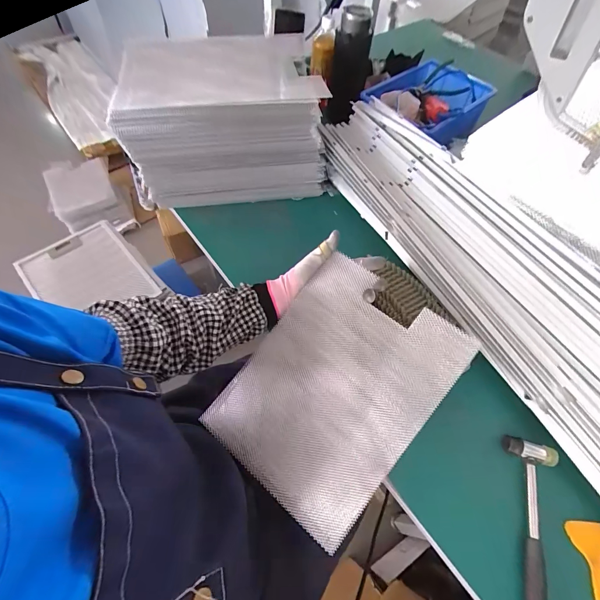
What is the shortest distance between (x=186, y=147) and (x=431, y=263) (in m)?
0.484

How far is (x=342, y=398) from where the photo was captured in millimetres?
464

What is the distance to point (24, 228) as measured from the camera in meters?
1.533

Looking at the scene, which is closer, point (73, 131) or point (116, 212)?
point (116, 212)

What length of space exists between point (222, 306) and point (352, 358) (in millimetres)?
201

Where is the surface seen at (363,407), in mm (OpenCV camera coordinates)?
(88, 149, 454)

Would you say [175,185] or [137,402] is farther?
[175,185]

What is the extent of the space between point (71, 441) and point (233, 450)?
0.921 feet

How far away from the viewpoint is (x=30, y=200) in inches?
60.27

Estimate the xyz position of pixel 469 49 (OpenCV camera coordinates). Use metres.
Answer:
(0.610, -0.899, 1.179)

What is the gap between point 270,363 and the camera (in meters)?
0.495

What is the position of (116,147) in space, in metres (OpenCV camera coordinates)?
(-1.024, -0.851, 1.833)

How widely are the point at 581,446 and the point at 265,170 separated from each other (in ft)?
2.156

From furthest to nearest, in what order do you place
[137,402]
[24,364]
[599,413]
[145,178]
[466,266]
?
[145,178] → [466,266] → [599,413] → [137,402] → [24,364]

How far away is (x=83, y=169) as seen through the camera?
1.547 metres

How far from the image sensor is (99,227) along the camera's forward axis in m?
0.962

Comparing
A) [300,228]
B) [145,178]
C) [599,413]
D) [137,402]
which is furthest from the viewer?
[300,228]

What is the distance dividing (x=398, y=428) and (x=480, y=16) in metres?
2.057

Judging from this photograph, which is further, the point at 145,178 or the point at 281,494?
the point at 145,178

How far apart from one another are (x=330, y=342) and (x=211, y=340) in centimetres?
17.0

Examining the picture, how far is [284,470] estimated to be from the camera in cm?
45.2

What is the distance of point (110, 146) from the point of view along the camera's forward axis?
184.2cm

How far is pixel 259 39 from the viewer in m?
0.757
